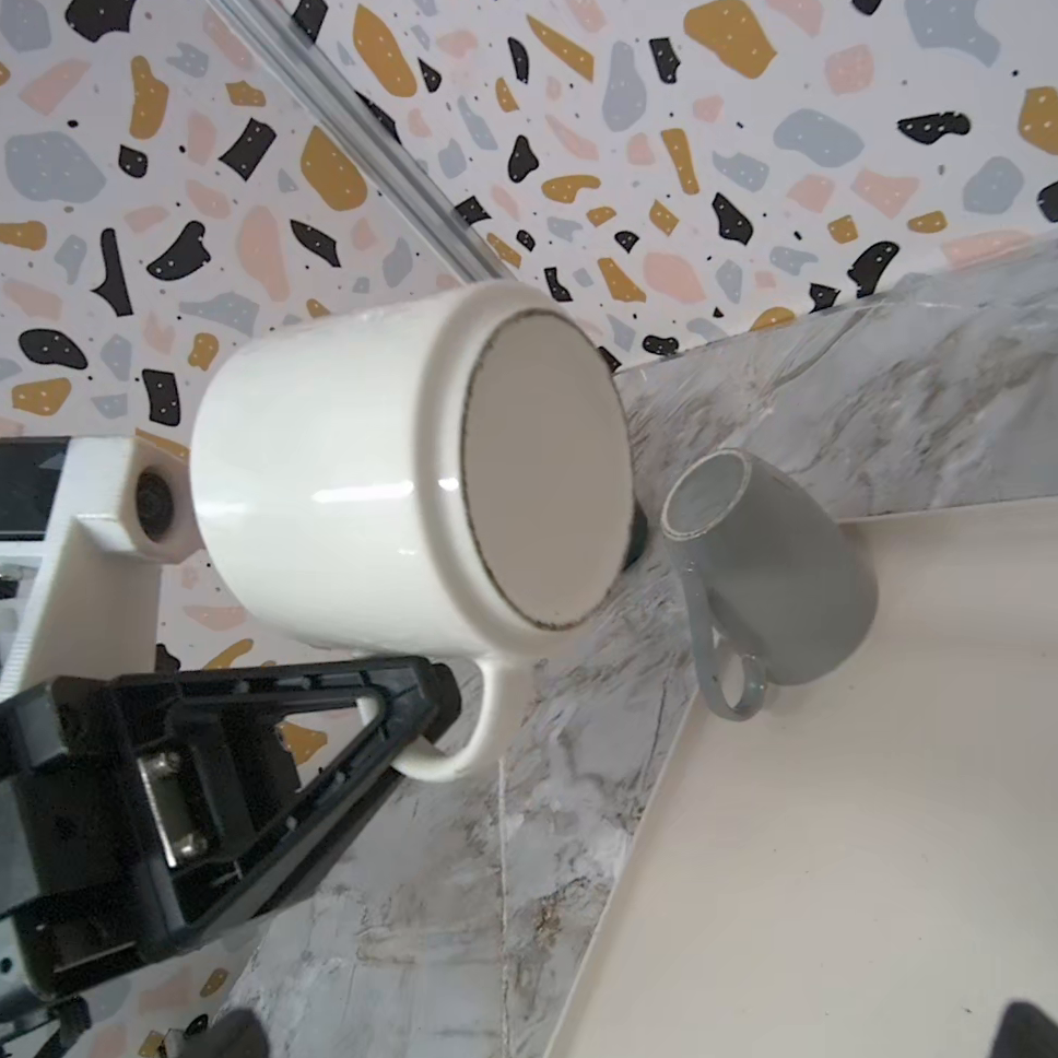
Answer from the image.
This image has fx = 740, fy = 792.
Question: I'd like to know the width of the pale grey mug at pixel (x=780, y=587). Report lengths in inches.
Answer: 4 in

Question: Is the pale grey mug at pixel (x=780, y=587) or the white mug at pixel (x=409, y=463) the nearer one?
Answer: The white mug

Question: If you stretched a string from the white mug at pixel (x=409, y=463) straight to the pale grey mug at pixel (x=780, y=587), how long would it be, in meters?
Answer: 0.23 m

